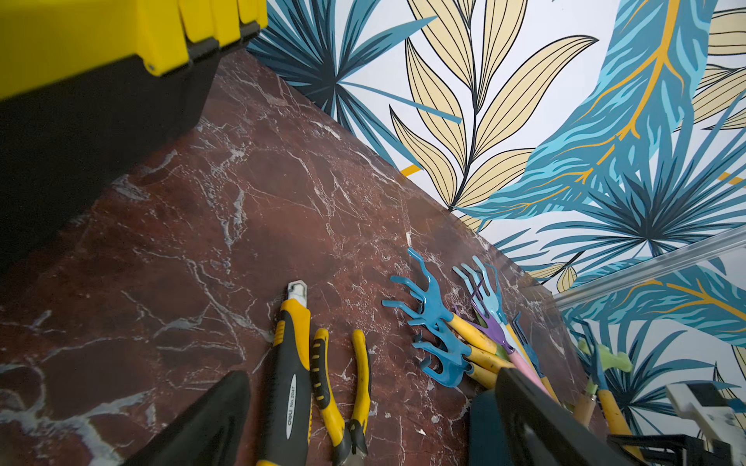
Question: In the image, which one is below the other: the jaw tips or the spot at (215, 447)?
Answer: The spot at (215, 447)

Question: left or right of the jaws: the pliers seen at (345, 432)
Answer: Left

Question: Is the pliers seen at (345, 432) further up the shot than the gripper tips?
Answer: No

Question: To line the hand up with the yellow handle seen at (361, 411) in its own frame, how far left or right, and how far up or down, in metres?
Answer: Left 0.010 metres, then down 0.148 metres

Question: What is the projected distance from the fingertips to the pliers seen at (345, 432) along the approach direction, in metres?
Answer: 0.058 metres

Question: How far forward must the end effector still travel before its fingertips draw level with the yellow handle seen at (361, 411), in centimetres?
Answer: 7.6 centimetres

